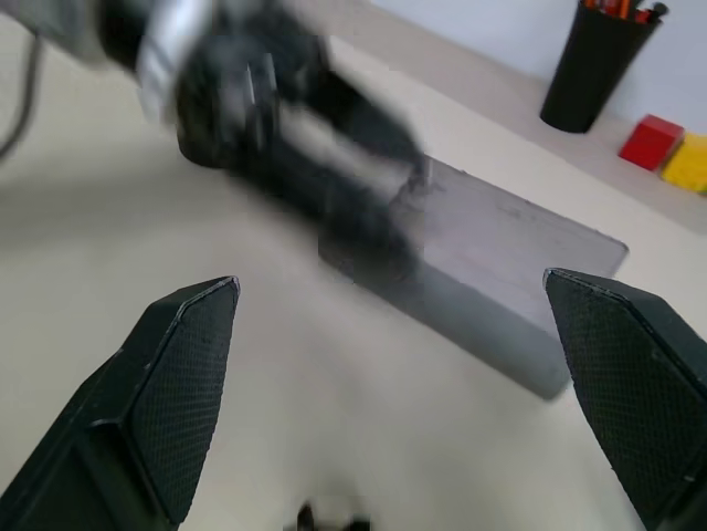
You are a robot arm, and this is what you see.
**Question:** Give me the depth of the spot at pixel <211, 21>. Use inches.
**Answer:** Depth: 6.0 in.

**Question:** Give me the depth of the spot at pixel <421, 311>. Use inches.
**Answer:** Depth: 9.5 in.

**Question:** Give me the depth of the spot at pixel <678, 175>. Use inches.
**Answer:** Depth: 16.8 in.

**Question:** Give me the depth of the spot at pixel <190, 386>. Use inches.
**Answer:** Depth: 2.9 in.

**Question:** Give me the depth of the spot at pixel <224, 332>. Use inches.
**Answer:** Depth: 3.6 in.

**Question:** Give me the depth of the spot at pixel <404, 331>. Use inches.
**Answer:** Depth: 9.4 in.

